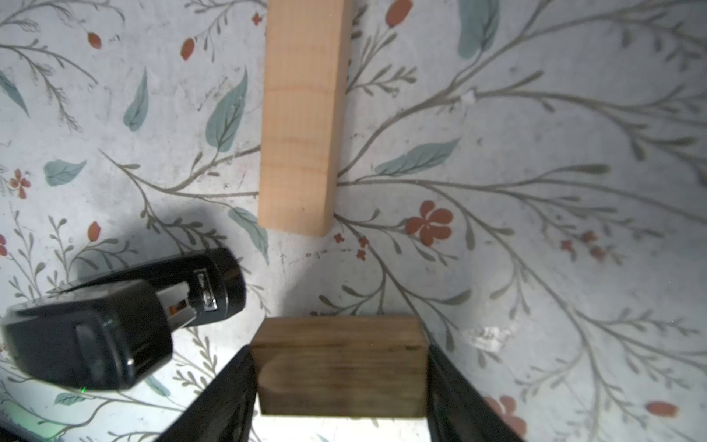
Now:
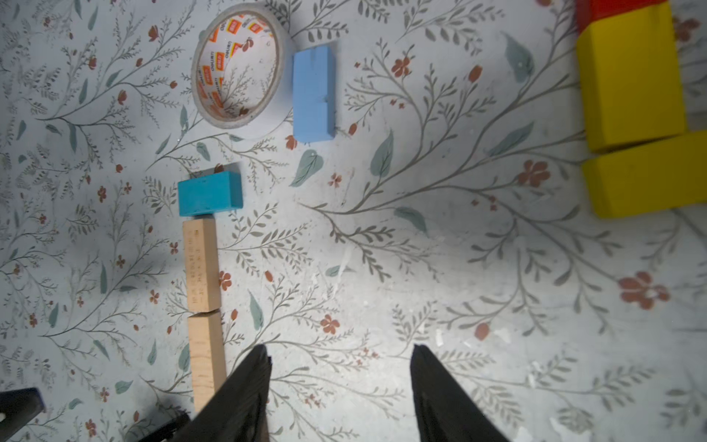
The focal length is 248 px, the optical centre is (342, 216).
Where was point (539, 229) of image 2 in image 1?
out of view
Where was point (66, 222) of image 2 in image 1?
out of view
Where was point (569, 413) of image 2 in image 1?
out of view
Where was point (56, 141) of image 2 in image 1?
out of view
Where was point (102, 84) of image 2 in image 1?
out of view
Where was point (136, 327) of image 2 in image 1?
[84, 39]
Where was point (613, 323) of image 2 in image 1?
out of view
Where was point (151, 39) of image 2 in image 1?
out of view
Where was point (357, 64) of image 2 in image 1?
out of view
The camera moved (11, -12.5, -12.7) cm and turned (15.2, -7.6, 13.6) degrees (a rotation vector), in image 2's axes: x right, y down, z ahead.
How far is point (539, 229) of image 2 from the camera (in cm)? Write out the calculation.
Match in image 1: out of view, so can't triangulate
Depth ≈ 14.8 cm
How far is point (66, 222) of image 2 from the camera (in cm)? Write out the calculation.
Match in image 1: out of view, so can't triangulate
Depth ≈ 31.4 cm
